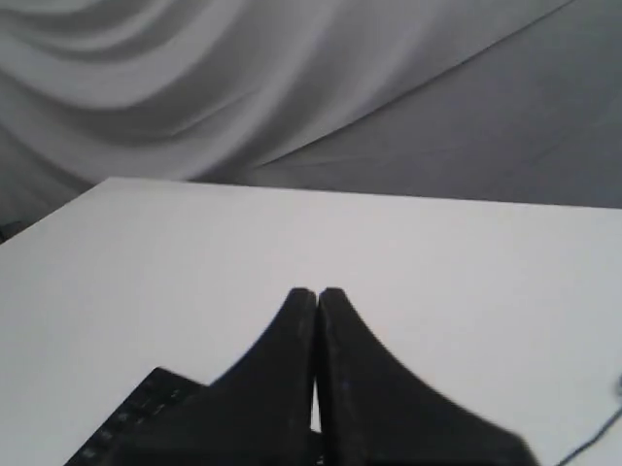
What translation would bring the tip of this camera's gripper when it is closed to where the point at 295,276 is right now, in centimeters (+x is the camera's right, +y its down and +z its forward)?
(-2.0, 4.6, 49.3)

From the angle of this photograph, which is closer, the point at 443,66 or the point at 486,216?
the point at 486,216

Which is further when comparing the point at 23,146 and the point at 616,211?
the point at 23,146

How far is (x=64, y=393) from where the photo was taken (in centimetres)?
53.7

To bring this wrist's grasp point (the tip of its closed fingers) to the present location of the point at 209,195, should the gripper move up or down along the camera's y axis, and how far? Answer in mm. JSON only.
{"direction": "up", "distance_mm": 68}

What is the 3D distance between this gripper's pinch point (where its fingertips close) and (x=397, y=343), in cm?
37.6

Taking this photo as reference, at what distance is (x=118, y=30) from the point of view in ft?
3.405

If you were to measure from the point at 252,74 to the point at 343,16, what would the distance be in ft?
0.757

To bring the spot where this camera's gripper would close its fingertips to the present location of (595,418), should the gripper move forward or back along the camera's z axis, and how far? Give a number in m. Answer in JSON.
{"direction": "forward", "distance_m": 0.242}

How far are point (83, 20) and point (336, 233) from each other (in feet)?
2.563

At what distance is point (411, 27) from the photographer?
95.8 cm

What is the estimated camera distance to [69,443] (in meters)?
0.474

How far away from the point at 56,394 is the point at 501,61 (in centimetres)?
89.4

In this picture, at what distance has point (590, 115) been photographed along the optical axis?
883mm

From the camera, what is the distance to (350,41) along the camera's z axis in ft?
3.338

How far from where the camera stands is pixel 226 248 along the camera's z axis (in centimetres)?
71.7

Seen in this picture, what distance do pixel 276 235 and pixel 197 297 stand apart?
15.0 centimetres

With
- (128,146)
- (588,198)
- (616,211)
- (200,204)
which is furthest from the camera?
(128,146)

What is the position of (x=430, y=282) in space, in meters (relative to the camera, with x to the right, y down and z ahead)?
(0.134, 0.076, 0.538)

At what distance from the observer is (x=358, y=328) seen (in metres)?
0.093

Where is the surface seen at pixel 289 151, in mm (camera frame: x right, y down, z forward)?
(-52, -155, 1195)

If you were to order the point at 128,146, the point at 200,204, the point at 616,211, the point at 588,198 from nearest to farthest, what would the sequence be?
the point at 616,211, the point at 200,204, the point at 588,198, the point at 128,146

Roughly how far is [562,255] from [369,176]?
702 mm

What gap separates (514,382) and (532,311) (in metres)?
0.088

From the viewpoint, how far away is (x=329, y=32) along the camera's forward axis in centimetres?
100.2

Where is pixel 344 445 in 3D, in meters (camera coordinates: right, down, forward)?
(0.004, 0.026, 0.054)

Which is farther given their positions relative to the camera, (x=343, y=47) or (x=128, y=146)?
(x=128, y=146)
